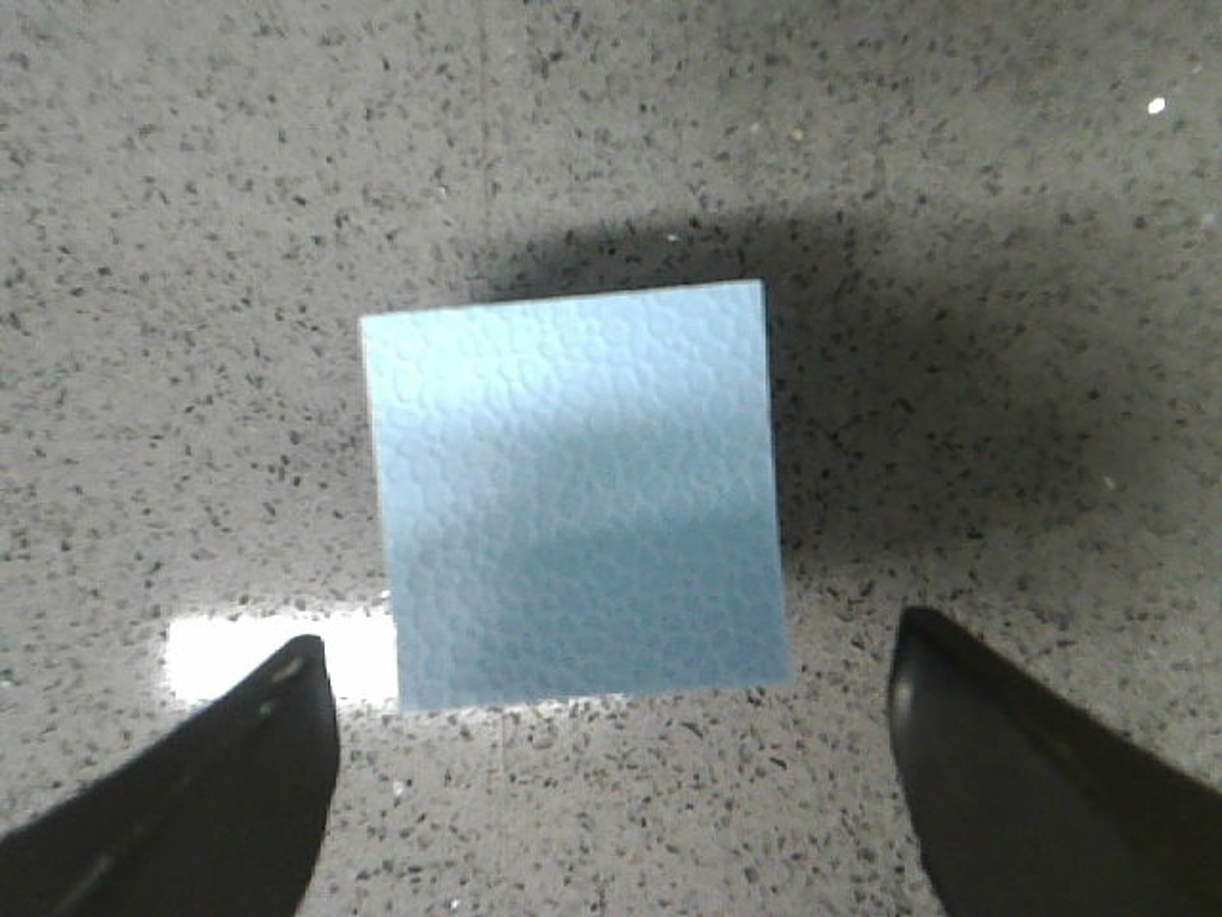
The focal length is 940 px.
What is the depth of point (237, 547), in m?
0.205
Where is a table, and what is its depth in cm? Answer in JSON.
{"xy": [993, 172], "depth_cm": 19.4}
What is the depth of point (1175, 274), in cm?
19.4
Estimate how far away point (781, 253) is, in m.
0.197
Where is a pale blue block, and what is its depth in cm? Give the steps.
Position in the image: (577, 497)
Edge pixels: (561, 298), (597, 691)
Size in the image = sqrt((597 - 561)**2 + (691 - 298)**2) = 395 px
Actual size ~ 6.0 cm
Depth = focal length * actual size / size in the image = 940 * 6.0 / 395 = 14.3 cm
